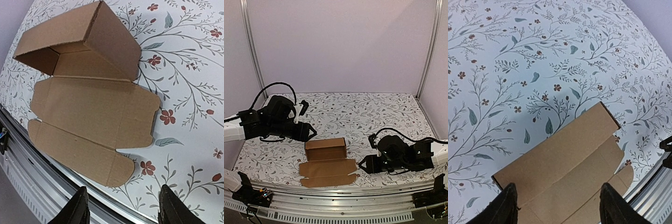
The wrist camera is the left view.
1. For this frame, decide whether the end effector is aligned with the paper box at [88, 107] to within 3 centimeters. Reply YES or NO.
NO
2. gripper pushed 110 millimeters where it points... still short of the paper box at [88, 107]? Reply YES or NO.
YES
